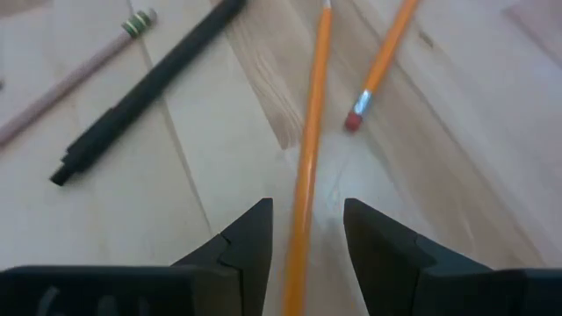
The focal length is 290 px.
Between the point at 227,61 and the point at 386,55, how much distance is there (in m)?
0.085

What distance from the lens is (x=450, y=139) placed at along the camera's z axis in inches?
5.39

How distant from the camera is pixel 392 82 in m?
0.149

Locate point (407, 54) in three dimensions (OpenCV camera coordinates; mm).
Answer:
(68, -58, 155)

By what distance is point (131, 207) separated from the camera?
0.126 metres

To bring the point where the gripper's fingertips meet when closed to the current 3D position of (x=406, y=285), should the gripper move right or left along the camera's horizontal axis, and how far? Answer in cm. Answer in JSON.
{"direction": "right", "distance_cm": 1.7}

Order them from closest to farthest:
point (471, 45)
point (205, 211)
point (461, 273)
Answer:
point (461, 273) < point (205, 211) < point (471, 45)

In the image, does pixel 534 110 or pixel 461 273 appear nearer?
pixel 461 273

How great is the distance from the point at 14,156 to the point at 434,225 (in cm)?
19.6

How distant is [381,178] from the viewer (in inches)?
5.13

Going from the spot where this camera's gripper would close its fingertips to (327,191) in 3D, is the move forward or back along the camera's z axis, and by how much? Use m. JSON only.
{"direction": "forward", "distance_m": 0.019}

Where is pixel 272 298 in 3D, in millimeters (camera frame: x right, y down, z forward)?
(-4, 55, 113)

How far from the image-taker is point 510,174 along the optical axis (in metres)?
0.131

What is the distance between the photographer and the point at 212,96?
146 mm

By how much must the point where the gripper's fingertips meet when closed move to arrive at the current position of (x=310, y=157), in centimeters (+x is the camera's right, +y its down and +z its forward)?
(0.2, -2.0, 2.2)

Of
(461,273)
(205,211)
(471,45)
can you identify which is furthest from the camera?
(471,45)

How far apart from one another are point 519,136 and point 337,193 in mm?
94

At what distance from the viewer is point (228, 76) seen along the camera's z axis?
5.93 inches

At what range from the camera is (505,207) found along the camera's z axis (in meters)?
0.125

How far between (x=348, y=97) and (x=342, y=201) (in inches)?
2.12

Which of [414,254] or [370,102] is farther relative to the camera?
[370,102]

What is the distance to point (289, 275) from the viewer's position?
0.115 meters

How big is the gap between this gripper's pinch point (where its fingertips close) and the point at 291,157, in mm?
33

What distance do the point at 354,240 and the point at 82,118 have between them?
5.55 inches

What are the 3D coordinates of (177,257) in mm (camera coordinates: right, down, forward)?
(-44, 41, 119)

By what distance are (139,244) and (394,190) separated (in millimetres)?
114

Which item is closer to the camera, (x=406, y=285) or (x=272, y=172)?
(x=406, y=285)
